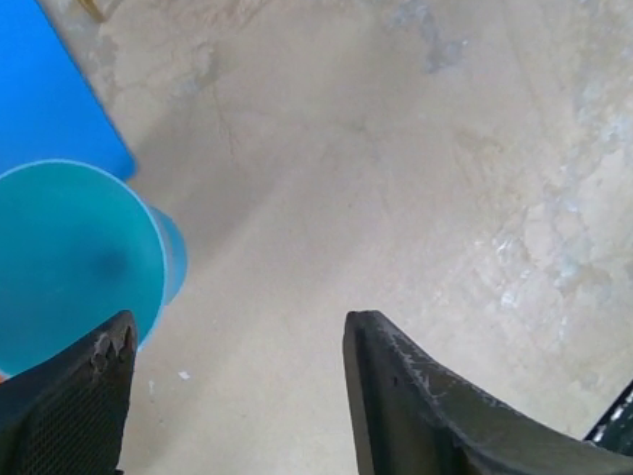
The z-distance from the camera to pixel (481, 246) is 0.424 meters.
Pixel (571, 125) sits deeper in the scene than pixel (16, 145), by 0.059 meters.
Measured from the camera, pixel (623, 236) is 0.438 meters away.
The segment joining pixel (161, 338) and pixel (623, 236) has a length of 0.320 meters.
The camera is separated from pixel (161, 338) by 0.393 meters.
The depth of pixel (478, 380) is 0.423 meters.
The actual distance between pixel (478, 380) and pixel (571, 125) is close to 0.185 meters.
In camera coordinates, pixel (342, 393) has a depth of 0.409 meters.
